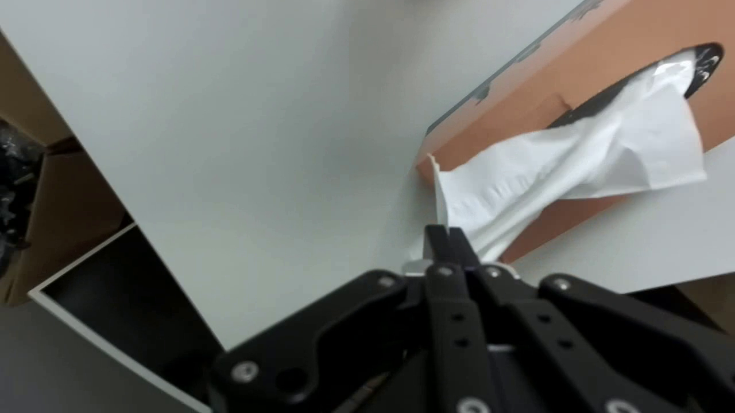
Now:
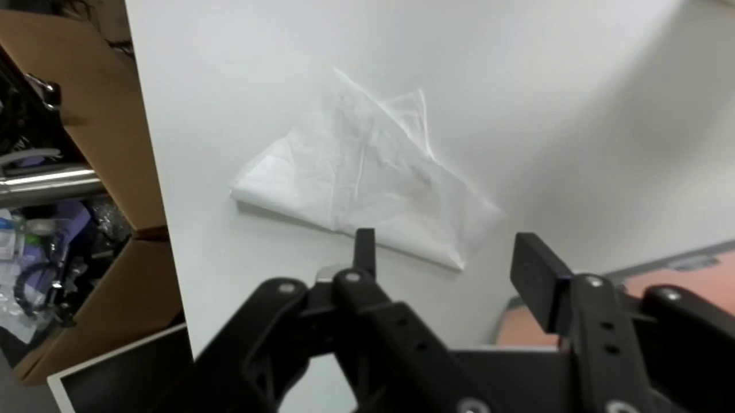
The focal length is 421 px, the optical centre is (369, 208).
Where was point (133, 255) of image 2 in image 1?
[54, 171]
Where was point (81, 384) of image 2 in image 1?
[65, 291]
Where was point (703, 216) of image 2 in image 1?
[458, 23]
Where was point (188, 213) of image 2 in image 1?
[85, 114]
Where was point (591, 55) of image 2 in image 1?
out of view
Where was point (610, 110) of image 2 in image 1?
out of view
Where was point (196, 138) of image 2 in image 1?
[62, 43]
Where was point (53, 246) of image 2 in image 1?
out of view
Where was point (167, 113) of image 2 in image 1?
[22, 24]
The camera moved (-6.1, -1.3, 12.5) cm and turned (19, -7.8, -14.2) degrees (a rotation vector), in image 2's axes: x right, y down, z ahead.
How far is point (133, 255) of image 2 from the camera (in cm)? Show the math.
Same point in image 1: (54, 171)
Lens distortion: small
Without the rotation = (54, 171) rotated by (-19, 7.8, 14.2) degrees = (136, 244)
Disparity in y = 244 - 255 = -11 px
Pixels from centre = 244 - 208 = 36 px
Depth = (focal length × move down - pixels from centre × move ahead) / disparity = (421 × (-1.3) - 36 × 12.5) / (-11) = (-547.3 - 450) / (-11) = -997.3 / (-11) = 90.7 cm
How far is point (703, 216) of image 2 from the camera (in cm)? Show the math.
Same point in image 1: (458, 23)
Lens distortion: small
Without the rotation = (458, 23) rotated by (-19, 7.8, 14.2) degrees = (536, 200)
Disparity in x = 536 - 703 = -167 px
Pixels from centre = 536 - 369 = 167 px
Depth = (focal length × move right - pixels from centre × move ahead) / disparity = (421 × (-6.1) - 167 × 12.5) / (-167) = (-2568.1 - 2087.5) / (-167) = -4655.6 / (-167) = 27.9 cm
